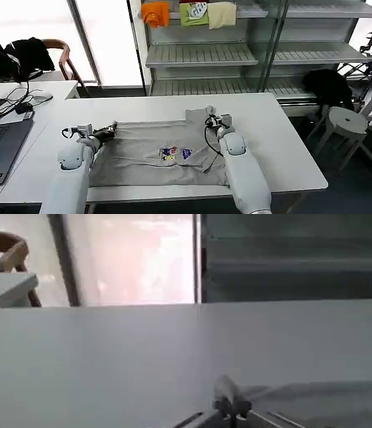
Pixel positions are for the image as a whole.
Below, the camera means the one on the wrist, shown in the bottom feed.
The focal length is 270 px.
Query: Between the spot at column 253, row 230 and the spot at column 58, row 422, what's closest to the camera?
Result: the spot at column 58, row 422
Query: Is it the spot at column 141, row 279 or the spot at column 328, row 287 that's closer to the camera?
Result: the spot at column 328, row 287
Query: Which one is closer to the lens, the spot at column 341, row 236 or the spot at column 61, row 257, in this image?
Result: the spot at column 341, row 236
